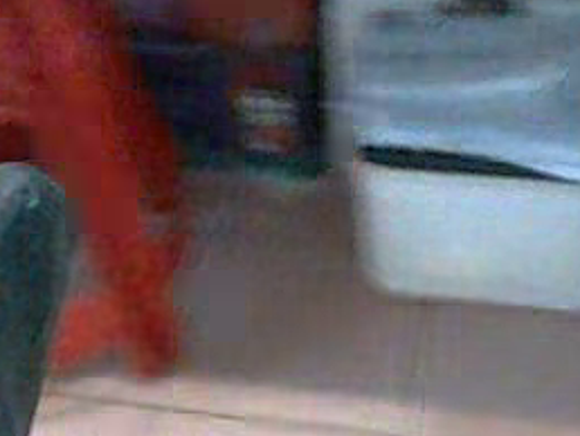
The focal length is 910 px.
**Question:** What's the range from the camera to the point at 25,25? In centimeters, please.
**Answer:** 82 centimeters

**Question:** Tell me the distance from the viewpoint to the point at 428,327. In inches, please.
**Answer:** 40 inches

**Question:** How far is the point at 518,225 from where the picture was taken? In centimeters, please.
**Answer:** 94 centimeters

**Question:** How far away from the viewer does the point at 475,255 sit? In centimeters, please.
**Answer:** 99 centimeters

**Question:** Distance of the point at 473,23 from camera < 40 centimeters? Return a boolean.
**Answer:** false

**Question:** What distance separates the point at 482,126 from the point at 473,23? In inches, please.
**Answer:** 6 inches

